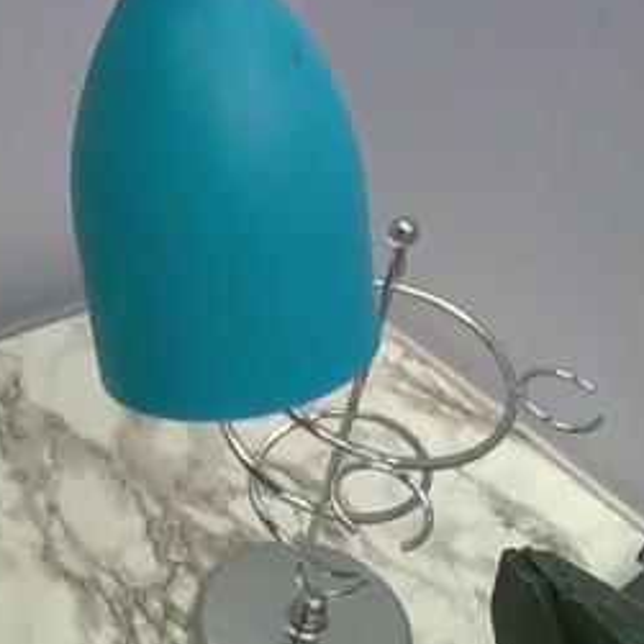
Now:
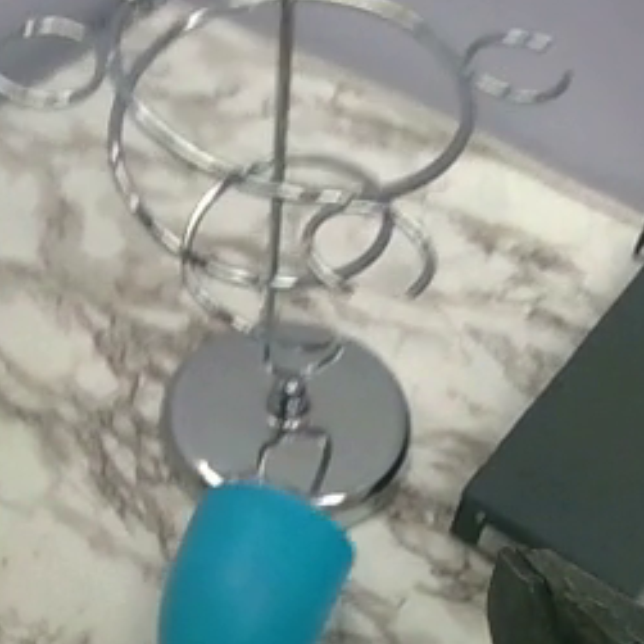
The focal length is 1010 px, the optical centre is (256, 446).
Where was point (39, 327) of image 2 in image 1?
[100, 503]
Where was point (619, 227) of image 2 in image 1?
[629, 530]
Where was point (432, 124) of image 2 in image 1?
[479, 403]
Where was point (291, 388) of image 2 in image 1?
[313, 605]
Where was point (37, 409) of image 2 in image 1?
[81, 575]
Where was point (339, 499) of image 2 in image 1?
out of view
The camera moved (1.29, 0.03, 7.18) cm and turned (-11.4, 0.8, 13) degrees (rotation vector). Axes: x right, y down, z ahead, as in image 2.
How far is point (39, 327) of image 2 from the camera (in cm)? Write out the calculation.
Match in image 1: (100, 503)
Lens distortion: small
With the camera's turn undone = (100, 503) rotated by (11.4, -0.8, -13) degrees = (79, 338)
Parallax in x = 79 - 39 = 40 px
Pixels from centre = 79 - 256 = -177 px
Depth = (focal length · move right - pixels from centre · move ahead) / parallax = (1010 · 1.29 - (-177) · 7.18) / 40 = (1302.9 - (-1270.86)) / 40 = 2573.76 / 40 = 64.3 cm
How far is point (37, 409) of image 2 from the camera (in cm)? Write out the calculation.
Match in image 1: (81, 575)
Lens distortion: small
With the camera's turn undone = (81, 575) rotated by (11.4, -0.8, -13) degrees = (79, 412)
Parallax in x = 79 - 37 = 42 px
Pixels from centre = 79 - 256 = -177 px
Depth = (focal length · move right - pixels from centre · move ahead) / parallax = (1010 · 1.29 - (-177) · 7.18) / 42 = (1302.9 - (-1270.86)) / 42 = 2573.76 / 42 = 61.3 cm
